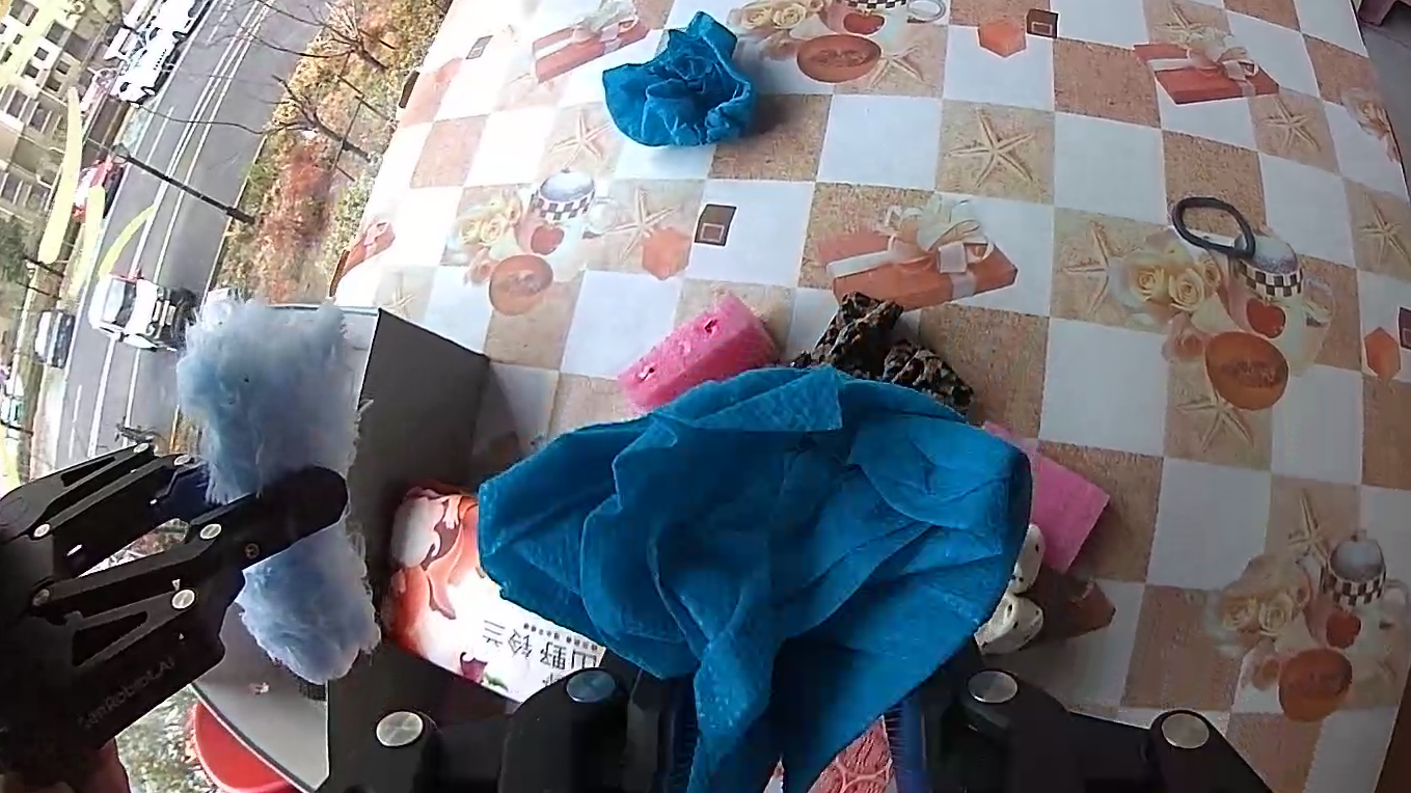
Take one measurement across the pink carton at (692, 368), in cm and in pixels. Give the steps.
Physical size ≈ 6.9 cm
Endpoints: (640, 408), (758, 320)
Size in pixels = sqrt((758 - 640)^2 + (408 - 320)^2) = 147 px
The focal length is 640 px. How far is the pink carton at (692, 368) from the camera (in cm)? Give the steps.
Distance = focal length * physical size / size in pixels = 640 * 6.9 / 147 = 30.0 cm
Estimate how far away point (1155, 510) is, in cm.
27.1
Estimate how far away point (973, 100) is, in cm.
33.1
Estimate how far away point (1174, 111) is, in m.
0.30
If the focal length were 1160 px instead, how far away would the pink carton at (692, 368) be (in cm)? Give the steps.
Distance = focal length * physical size / size in pixels = 1160 * 6.9 / 147 = 54.4 cm
